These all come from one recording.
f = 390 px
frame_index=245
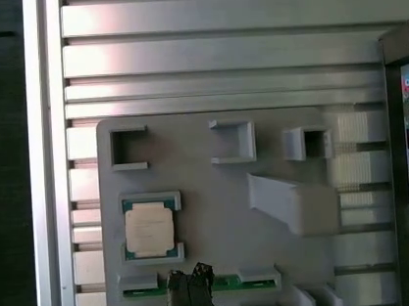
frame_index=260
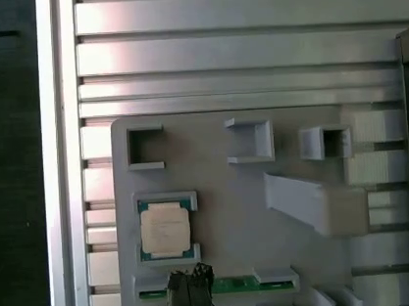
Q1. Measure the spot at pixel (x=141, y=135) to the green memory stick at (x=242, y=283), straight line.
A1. Roughly 163 mm.

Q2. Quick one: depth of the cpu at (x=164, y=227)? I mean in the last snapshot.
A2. Roughly 348 mm.

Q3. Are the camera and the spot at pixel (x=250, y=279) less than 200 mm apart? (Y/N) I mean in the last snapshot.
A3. N.

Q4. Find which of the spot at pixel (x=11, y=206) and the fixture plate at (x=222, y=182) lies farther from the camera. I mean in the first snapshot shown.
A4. The spot at pixel (x=11, y=206).

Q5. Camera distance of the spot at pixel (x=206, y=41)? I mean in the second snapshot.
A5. Roughly 373 mm.

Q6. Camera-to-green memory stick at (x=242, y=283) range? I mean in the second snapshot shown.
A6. Roughly 359 mm.

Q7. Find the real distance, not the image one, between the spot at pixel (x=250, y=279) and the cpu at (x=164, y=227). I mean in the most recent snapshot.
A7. Roughly 93 mm.

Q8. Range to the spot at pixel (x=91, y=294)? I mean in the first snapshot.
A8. Roughly 366 mm.

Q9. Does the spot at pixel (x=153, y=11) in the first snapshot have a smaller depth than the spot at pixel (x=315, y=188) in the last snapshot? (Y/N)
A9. N.

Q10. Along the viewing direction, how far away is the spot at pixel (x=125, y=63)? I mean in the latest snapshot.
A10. Roughly 364 mm.

